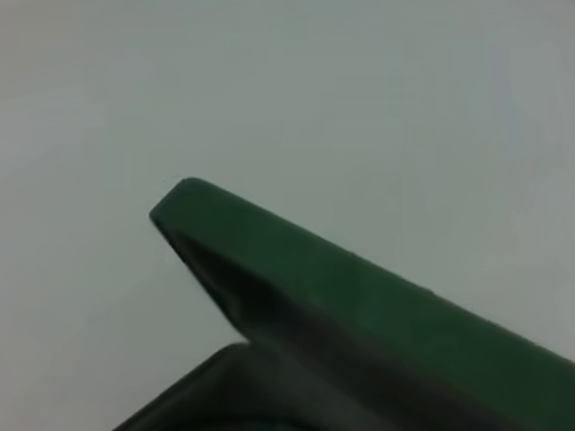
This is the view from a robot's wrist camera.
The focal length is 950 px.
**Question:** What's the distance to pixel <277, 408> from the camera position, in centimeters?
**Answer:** Approximately 26.2 centimeters.

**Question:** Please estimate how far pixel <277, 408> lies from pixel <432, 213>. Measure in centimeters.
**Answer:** Around 10.6 centimeters.

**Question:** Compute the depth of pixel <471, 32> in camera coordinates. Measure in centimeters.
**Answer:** The camera is 43.4 centimeters from pixel <471, 32>.

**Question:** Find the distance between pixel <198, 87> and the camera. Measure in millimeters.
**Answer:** 442 millimeters.

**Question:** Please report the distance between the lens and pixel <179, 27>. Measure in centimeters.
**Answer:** Looks like 49.6 centimeters.

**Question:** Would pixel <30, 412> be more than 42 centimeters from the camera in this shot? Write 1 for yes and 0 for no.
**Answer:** 0

